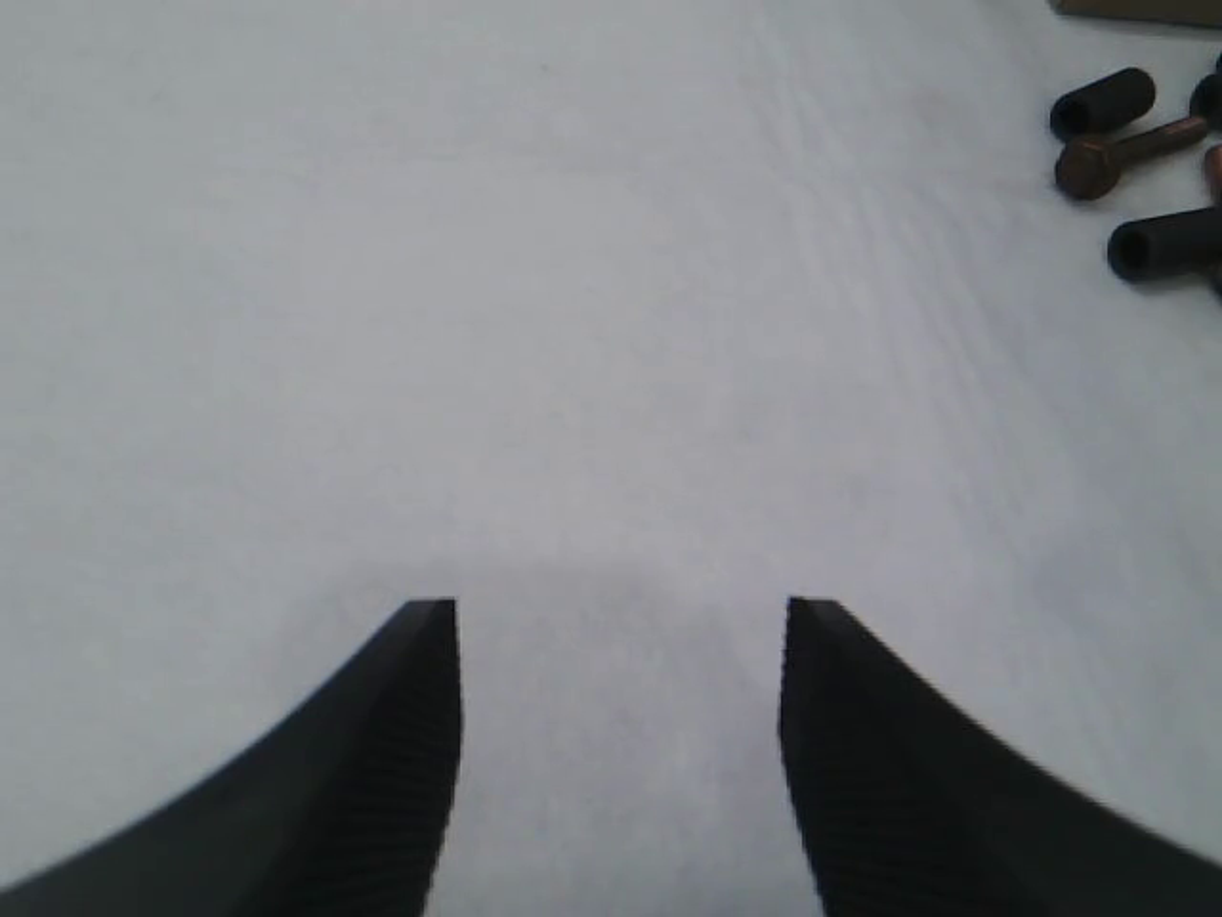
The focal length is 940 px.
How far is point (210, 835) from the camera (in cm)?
6.8
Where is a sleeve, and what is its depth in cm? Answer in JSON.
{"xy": [1102, 100], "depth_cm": 31.6}
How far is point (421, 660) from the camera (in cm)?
9.7
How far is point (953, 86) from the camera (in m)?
0.336
